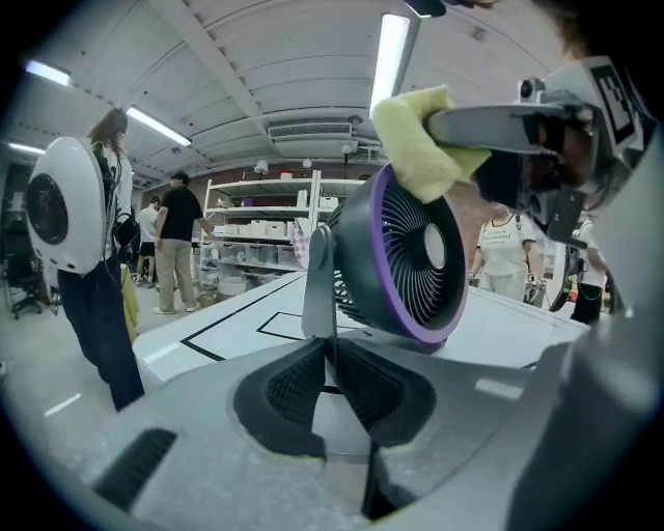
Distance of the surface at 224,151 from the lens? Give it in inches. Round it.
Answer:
104 inches
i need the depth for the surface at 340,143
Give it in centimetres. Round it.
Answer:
215 centimetres
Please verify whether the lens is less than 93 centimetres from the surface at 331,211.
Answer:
No
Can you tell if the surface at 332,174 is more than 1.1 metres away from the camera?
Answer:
Yes
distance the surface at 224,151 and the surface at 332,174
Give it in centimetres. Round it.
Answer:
251 centimetres
